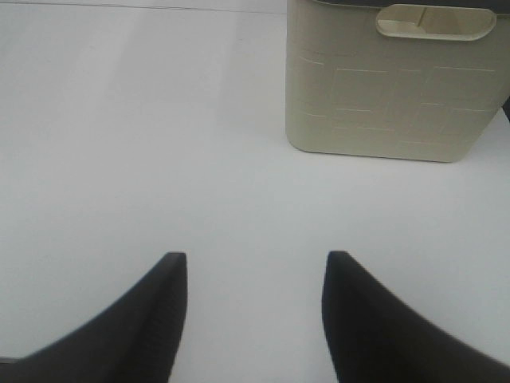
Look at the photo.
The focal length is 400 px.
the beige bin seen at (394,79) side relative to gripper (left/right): Right.
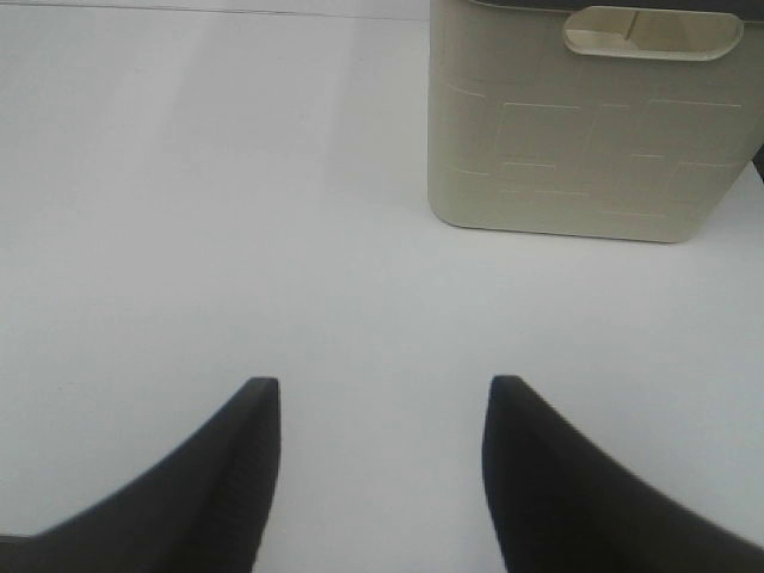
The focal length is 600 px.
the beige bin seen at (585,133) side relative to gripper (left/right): Right.
